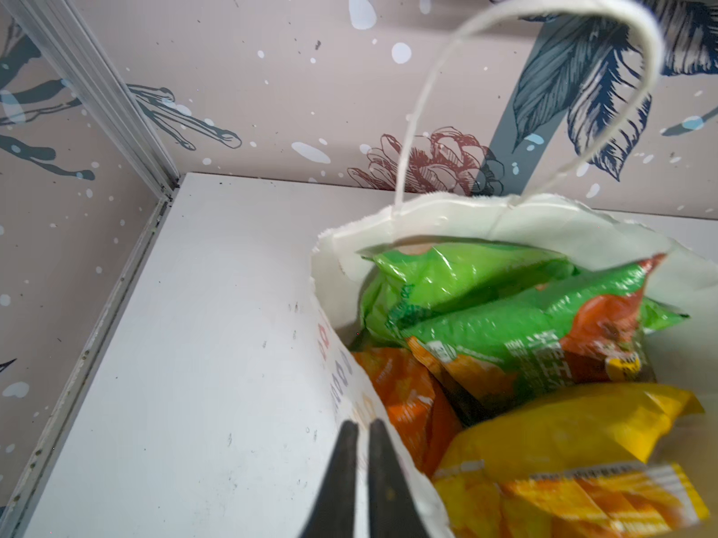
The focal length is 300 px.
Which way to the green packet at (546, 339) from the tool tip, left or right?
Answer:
right
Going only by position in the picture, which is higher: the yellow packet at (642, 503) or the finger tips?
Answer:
the finger tips
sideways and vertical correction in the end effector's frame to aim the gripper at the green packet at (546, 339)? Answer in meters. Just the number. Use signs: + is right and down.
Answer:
0.105, 0.025
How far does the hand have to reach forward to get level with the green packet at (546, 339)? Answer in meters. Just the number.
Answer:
0.072
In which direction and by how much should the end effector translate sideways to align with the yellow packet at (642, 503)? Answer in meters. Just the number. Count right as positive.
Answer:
0.100
